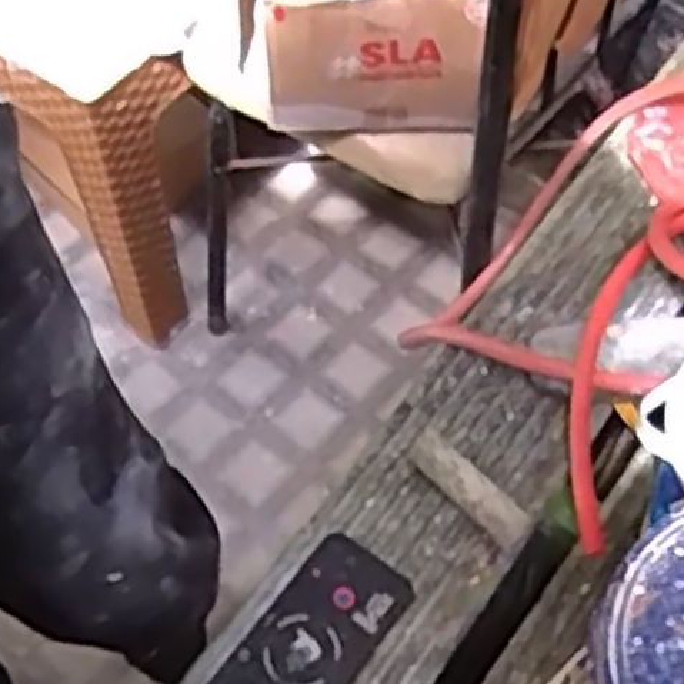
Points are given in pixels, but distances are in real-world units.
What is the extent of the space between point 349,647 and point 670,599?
0.389 meters

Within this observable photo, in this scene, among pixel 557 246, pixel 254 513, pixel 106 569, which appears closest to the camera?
pixel 106 569

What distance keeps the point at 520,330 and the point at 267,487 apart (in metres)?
0.610

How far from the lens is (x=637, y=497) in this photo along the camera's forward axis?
871 millimetres

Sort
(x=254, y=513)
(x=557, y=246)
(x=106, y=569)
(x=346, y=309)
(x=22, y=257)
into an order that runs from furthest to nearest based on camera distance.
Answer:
(x=346, y=309), (x=254, y=513), (x=557, y=246), (x=106, y=569), (x=22, y=257)

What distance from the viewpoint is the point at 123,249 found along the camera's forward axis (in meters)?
1.398

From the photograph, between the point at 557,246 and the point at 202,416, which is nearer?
the point at 557,246

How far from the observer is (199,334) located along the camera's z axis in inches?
61.86

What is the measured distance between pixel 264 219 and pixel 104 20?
1.282 ft

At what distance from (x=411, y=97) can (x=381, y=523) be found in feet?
1.383

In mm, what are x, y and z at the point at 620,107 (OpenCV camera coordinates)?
(268, -226, 1075)

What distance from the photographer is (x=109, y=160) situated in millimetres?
1284

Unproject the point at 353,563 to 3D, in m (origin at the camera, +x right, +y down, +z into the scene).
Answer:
(0.008, 0.160, 0.824)

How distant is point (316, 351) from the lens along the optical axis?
1559 millimetres

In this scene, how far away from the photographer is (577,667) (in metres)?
0.596

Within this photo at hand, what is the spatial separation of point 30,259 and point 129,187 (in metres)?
0.737

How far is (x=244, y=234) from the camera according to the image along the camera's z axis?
1.643m

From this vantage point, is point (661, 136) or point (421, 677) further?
point (661, 136)

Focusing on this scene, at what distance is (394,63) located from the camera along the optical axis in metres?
1.028

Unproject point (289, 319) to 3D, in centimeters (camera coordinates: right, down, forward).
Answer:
(-7.3, -3.2, 157.9)

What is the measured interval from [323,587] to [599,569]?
202 millimetres

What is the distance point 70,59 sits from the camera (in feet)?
4.602

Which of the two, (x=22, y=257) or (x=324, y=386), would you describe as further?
(x=324, y=386)
